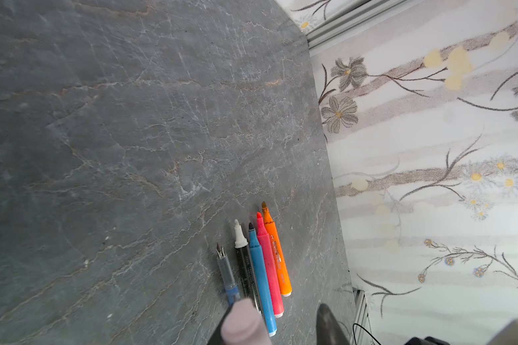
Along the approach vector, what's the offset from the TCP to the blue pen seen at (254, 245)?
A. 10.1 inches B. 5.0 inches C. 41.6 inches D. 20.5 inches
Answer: B.
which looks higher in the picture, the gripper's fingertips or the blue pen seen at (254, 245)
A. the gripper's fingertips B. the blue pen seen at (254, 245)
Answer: B.
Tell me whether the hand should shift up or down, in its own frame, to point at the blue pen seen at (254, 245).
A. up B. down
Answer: B.
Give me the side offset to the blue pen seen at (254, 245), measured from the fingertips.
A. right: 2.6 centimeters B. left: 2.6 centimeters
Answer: B.
